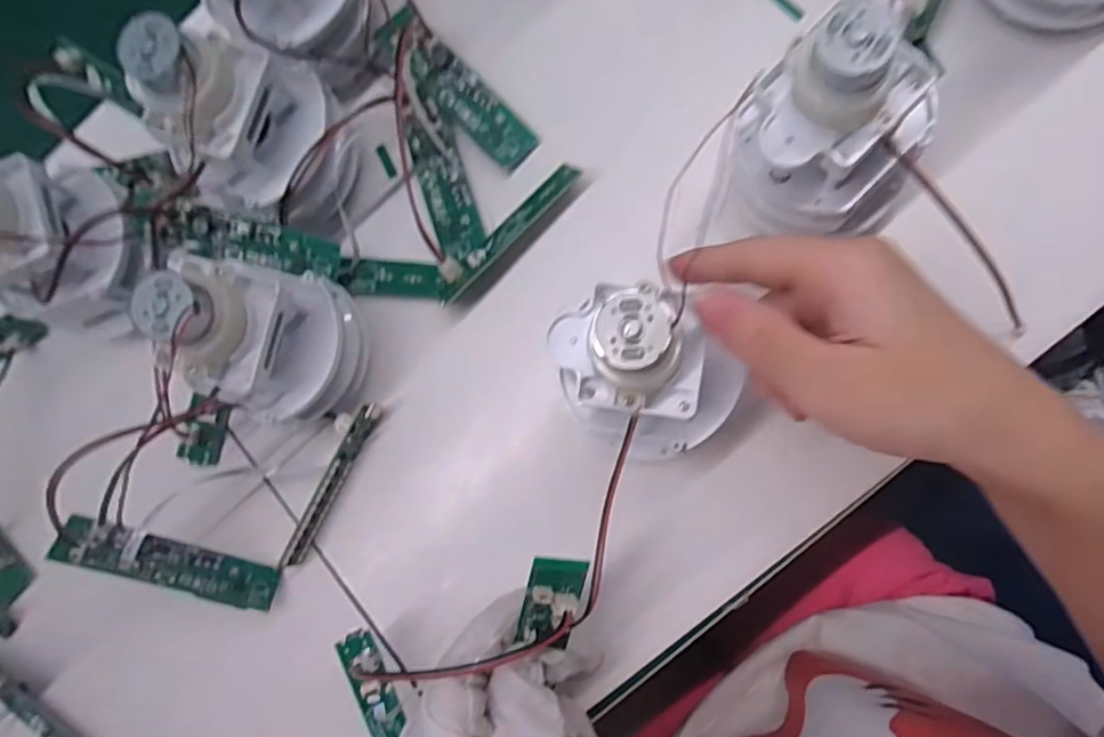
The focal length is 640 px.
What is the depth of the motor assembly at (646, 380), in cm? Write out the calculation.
Edge pixels: (592, 291), (711, 437)
True span ≈ 6.3 cm
Span in pixels = √((711 - 592)² + (437 - 291)²) = 188 px
Distance = focal length × true span / span in pixels = 640 × 6.3 / 188 = 21.4 cm
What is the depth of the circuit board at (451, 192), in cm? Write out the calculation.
Edge pixels: (414, 115), (464, 270)
True span ≈ 7.4 cm
Span in pixels = √((464 - 414)² + (270 - 115)²) = 163 px
Distance = focal length × true span / span in pixels = 640 × 7.4 / 163 = 29.1 cm
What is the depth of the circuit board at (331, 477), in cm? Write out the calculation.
Edge pixels: (374, 404), (284, 569)
True span ≈ 8.5 cm
Span in pixels = √((374 - 284)² + (569 - 404)²) = 188 px
Distance = focal length × true span / span in pixels = 640 × 8.5 / 188 = 28.9 cm
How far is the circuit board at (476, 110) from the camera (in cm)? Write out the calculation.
Edge pixels: (414, 44), (527, 159)
True span ≈ 7.3 cm
Span in pixels = √((527 - 414)² + (159 - 44)²) = 161 px
Distance = focal length × true span / span in pixels = 640 × 7.3 / 161 = 29.0 cm
